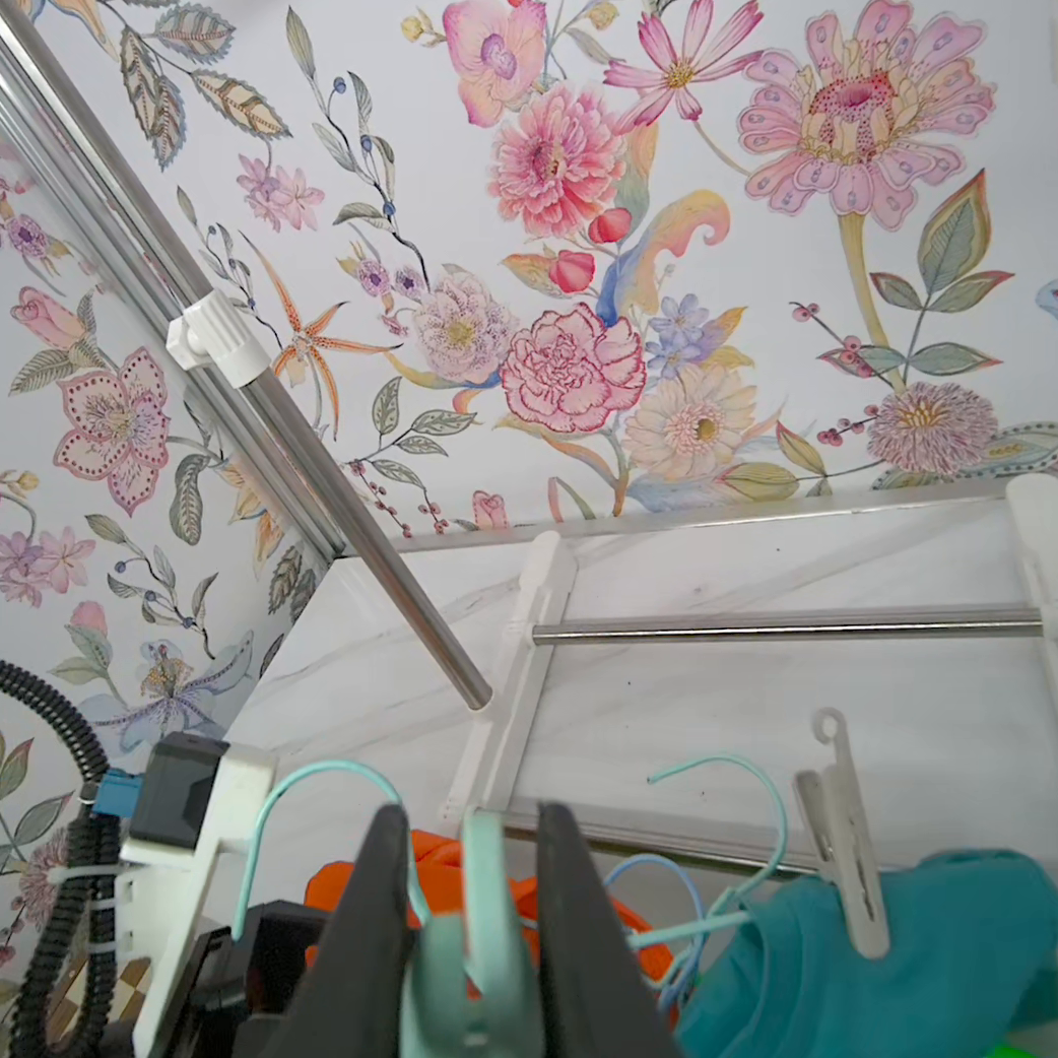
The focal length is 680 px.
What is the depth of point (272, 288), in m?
0.762
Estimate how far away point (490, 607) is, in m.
0.716
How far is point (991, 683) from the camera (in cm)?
43.4
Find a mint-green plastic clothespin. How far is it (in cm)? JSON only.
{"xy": [467, 1043], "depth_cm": 7.1}
